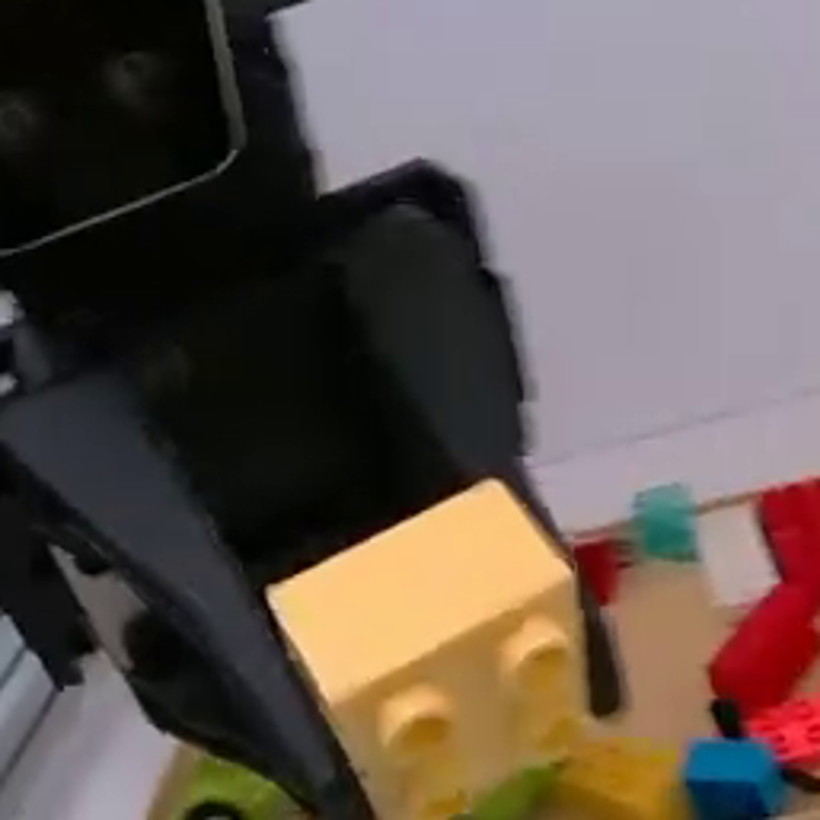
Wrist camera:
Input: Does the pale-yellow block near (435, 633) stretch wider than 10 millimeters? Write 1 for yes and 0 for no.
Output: 1
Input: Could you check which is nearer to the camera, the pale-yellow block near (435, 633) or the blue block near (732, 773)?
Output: The pale-yellow block
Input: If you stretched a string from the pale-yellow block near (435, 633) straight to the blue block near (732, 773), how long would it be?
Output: 0.346 meters
